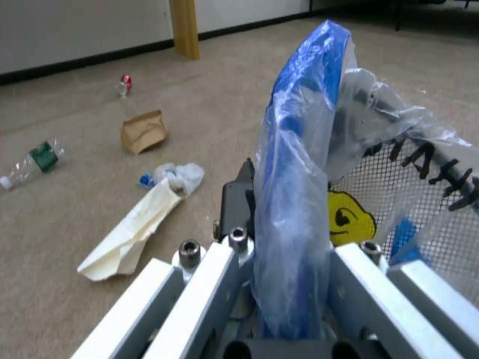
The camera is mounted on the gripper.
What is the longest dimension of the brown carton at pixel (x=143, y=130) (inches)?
6.1 inches
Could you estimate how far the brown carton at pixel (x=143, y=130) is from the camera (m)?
0.845 meters
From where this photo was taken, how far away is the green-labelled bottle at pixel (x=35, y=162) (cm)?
77.5 centimeters
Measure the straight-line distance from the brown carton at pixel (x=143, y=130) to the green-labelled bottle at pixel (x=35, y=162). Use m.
0.344 meters
